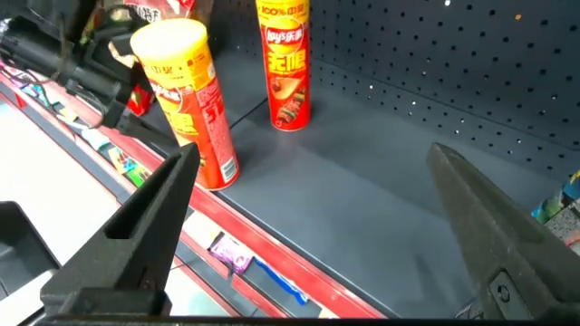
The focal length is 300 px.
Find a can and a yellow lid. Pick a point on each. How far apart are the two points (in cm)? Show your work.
Can: pixel (174, 55), depth: about 26.0 cm
Yellow lid: pixel (172, 36), depth: about 27.3 cm
Difference across the image: about 2.4 cm
Depth difference = 27.3 - 26.0 = 1.3 cm
Total distance = sqrt(difference across the image^2 + depth difference^2) = sqrt(2.4^2 + 1.3^2) = 2.7 cm
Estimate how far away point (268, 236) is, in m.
0.37
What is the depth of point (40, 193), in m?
1.50
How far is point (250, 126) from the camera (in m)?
0.50
